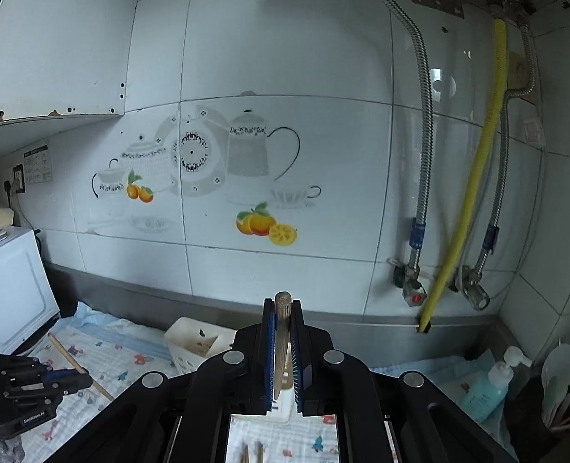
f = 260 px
[request] What's the extra depth of the point at column 229, row 70 beyond the point at column 485, row 132? Roughly is fine.
[reply] About 0.09 meters.
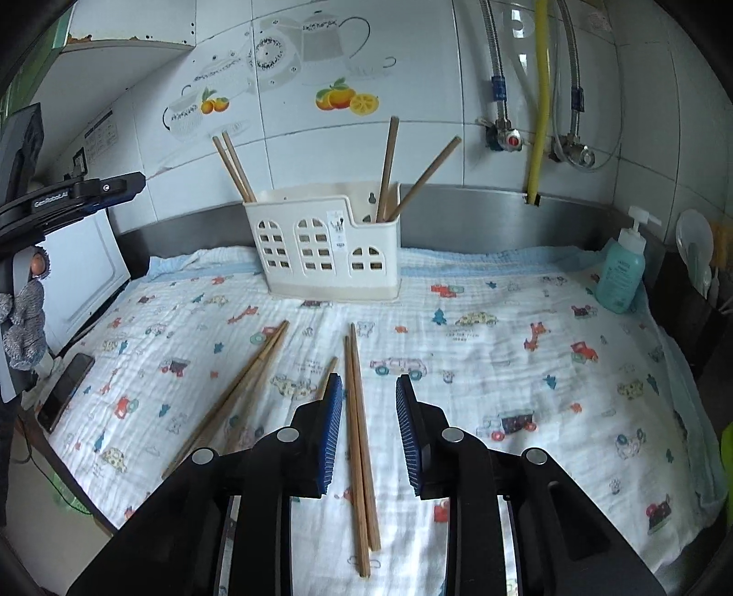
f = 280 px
[request] What's the extra depth of the point at column 186, row 291 beyond the point at column 471, row 452? Roughly is fine.
[reply] About 0.37 meters.
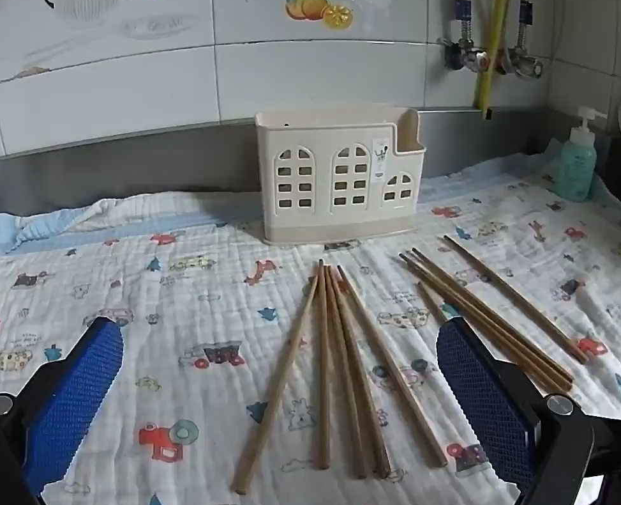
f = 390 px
[request] What's the extra depth of the point at column 58, row 252 beyond the point at column 440, row 431? Roughly is fine.
[reply] About 0.17 meters.
